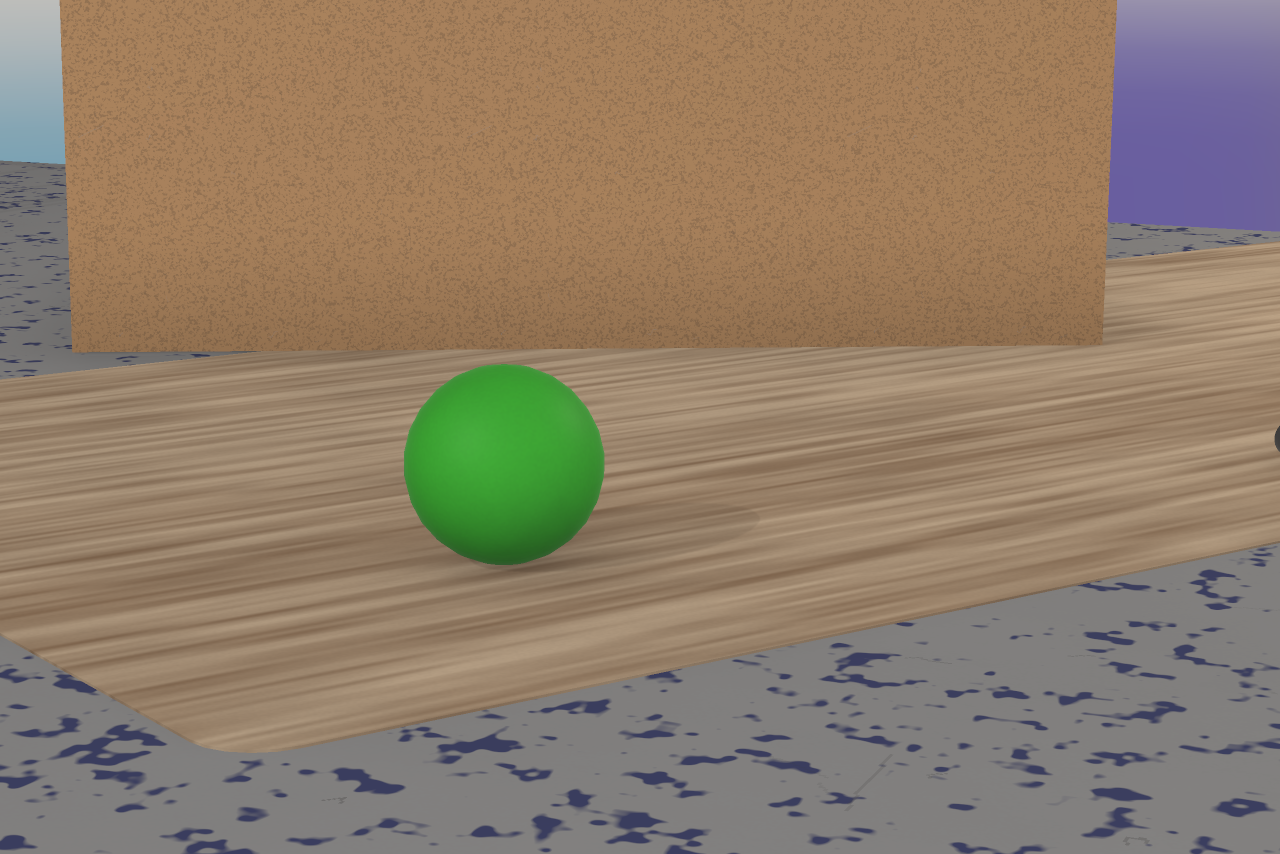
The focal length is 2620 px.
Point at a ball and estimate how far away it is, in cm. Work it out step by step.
Pixel: (504, 464)
Edge pixels: (504, 364), (504, 564)
Apparent size = 564 - 364 = 200 px
Actual size: about 3.9 cm
Distance from the camera = focal length * actual size / apparent size = 2620 * 3.9 / 200 = 51.1 cm
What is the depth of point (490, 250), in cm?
75.5
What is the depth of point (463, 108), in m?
0.746
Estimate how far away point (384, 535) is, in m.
0.540
